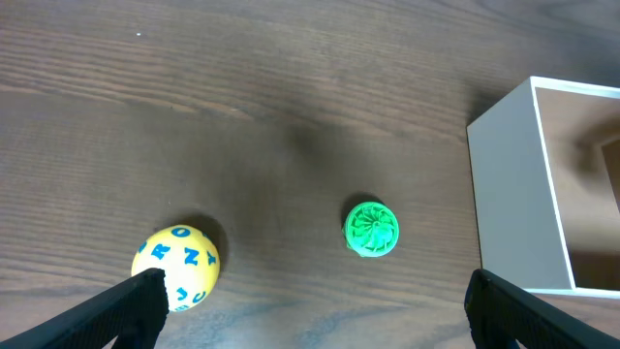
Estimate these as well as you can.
With the gripper camera view in mind, would the green round toy be wider than 0.95 inches?
yes

Given that the green round toy won't move, must the lettered ball go left or right to reach it?
right

